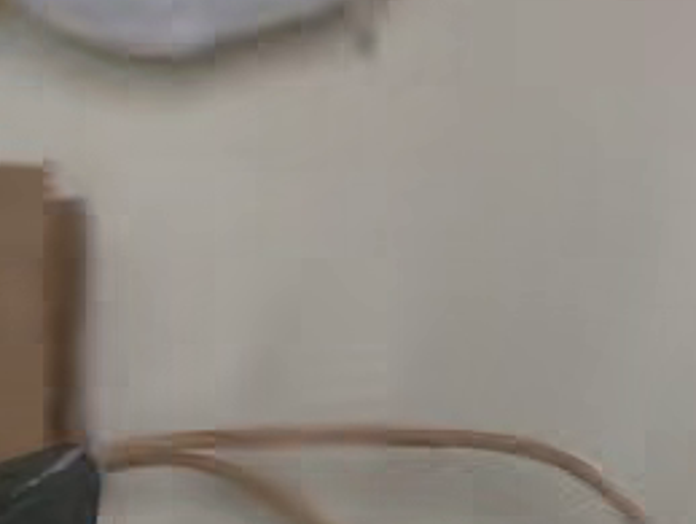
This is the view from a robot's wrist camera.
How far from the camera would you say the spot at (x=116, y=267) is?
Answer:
0.254 m
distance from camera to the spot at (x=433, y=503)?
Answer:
0.206 m
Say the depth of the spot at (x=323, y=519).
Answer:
0.207 m
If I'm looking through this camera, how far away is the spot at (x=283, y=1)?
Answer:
0.264 m
